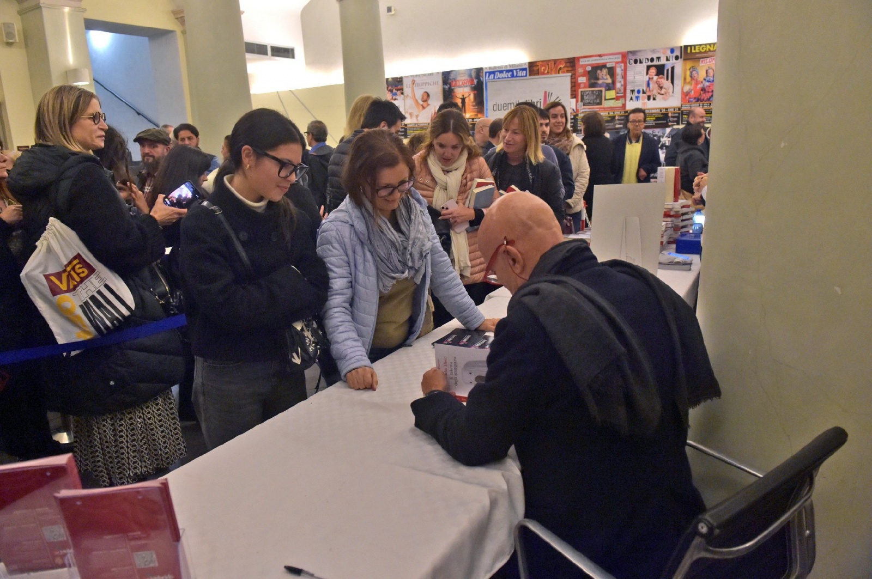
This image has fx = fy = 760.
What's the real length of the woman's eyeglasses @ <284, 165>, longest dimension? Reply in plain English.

It's about 0.16 meters long.

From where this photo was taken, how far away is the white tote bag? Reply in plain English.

Somewhere near 2.23 meters.

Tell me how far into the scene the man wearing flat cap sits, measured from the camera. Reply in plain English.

It's 4.30 meters away.

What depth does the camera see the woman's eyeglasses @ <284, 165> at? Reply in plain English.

Depth: 2.03 meters.

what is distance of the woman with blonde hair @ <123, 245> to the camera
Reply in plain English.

The woman with blonde hair @ <123, 245> sits about 2.28 meters away.

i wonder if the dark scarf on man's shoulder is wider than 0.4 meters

no

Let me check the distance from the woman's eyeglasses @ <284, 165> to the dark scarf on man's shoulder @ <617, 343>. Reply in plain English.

Estimated: 1.03 meters.

